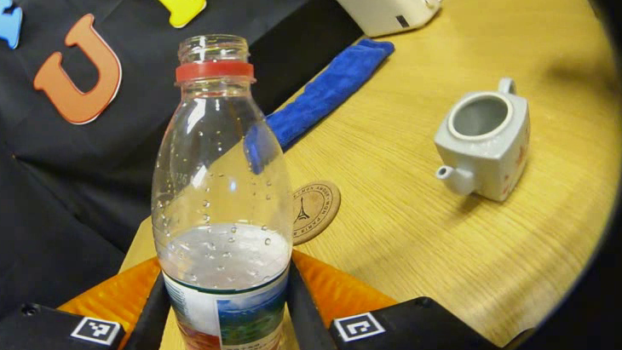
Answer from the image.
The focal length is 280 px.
Prompt: Find the depth of point (14, 56). I need it in centimeters. No need to be exact.
Response: 35 cm.

Prompt: What depth would a depth sensor at the camera report for point (341, 272) in centimeters? No need to be exact.
Response: 12 cm.

Prompt: Estimate the distance between the camera and point (401, 29). I need it in centimeters. No need to be exact.
Response: 46 cm.

Prompt: Which object, point (56, 4) or point (202, 157), has more distance to the camera?
Response: Point (56, 4).

Prompt: I need to know which of point (58, 218) and point (53, 294) is farther from the camera.
Response: Point (58, 218).

Prompt: Point (58, 218) is how far from point (341, 272) in centimeters? No need to be exact.
Response: 84 cm.

Prompt: What distance separates point (56, 4) from point (202, 157) in centimeters? No need to be exact.
Response: 85 cm.

Prompt: Say how far point (401, 29) is from point (53, 294). I need it in centimeters. No need to be exact.
Response: 114 cm.

